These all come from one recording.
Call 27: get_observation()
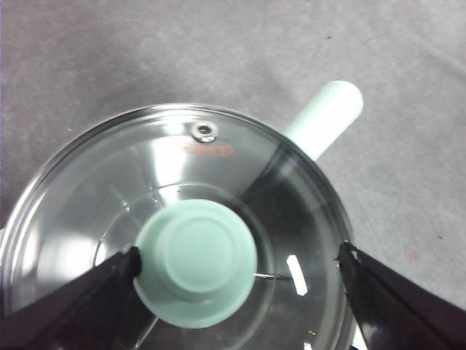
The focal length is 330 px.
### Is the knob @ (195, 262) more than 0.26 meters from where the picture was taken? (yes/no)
no

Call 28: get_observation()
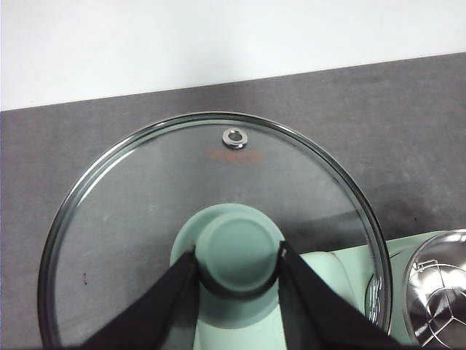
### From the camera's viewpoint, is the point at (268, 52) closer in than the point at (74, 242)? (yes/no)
no

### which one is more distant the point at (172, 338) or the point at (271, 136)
the point at (271, 136)

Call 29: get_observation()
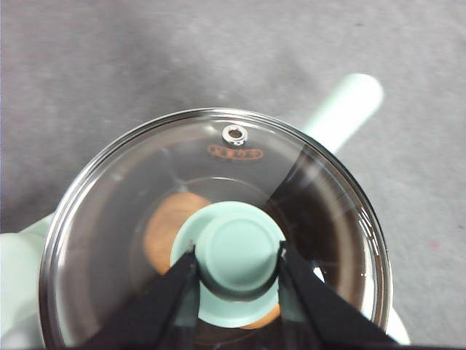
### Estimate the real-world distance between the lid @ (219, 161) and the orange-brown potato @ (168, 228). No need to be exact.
0.05 meters

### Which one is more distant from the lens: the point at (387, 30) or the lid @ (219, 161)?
the point at (387, 30)

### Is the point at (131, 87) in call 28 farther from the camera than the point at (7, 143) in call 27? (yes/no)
yes

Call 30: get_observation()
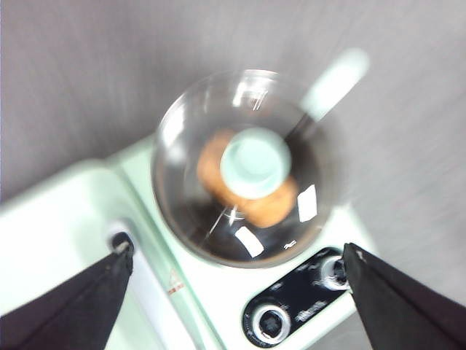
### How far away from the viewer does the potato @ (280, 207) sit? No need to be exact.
0.28 meters

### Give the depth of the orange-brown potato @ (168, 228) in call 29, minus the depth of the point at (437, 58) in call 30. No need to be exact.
-0.31 meters

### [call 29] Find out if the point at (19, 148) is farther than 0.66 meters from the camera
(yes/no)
no

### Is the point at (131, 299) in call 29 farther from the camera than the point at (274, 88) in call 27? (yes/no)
no

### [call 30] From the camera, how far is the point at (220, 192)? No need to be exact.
0.28 meters

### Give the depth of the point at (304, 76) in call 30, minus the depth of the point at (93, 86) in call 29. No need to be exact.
0.13 meters

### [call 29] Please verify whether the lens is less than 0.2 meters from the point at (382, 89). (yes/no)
no

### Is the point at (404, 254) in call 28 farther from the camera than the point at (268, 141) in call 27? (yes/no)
yes

